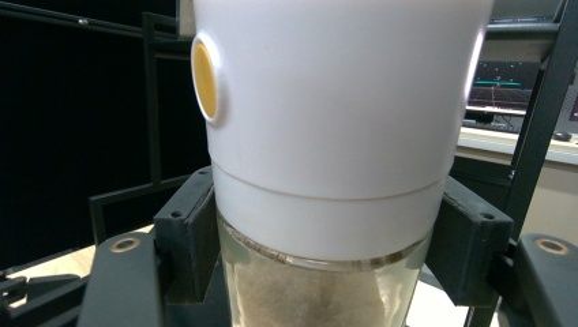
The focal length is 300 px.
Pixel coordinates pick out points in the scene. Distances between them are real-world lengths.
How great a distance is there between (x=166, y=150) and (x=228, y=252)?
1342 millimetres

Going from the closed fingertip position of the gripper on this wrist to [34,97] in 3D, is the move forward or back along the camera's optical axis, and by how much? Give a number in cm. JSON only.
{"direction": "forward", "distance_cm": 77.5}

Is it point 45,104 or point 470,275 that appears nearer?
point 470,275

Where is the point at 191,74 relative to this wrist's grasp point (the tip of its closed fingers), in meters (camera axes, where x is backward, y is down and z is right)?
(-1.234, -0.422, -0.449)

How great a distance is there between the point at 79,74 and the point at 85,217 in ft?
1.649

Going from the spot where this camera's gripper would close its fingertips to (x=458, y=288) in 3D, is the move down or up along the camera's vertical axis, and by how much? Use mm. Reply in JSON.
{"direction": "down", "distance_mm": 23}

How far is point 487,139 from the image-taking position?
117.7cm

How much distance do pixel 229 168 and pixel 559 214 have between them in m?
1.446

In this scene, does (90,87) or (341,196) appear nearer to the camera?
(341,196)

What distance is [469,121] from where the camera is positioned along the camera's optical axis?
1504mm

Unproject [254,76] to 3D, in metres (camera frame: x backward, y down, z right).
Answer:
(-0.050, -0.015, -0.006)

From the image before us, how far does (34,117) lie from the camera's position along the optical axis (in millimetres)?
895

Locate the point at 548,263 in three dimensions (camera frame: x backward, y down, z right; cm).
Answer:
(-6.0, 2.0, 5.3)

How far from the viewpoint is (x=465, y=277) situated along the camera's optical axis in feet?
0.238

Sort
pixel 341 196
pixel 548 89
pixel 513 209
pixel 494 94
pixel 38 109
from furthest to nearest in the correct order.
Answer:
pixel 494 94, pixel 38 109, pixel 513 209, pixel 548 89, pixel 341 196

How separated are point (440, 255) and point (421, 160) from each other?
0.131 ft

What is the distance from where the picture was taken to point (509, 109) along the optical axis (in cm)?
151.2

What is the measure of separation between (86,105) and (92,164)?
0.207m

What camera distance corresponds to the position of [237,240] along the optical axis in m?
0.069

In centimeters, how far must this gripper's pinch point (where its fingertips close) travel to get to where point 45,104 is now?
112.6

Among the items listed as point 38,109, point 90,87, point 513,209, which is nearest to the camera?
point 513,209

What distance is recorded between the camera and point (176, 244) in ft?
0.231

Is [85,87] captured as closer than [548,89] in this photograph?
No

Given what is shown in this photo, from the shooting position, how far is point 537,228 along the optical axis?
1131 millimetres

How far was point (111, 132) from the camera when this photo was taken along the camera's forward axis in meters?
1.091

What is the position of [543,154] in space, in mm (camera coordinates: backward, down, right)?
(-181, -6, 157)

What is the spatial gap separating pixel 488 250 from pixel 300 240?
1.85 inches
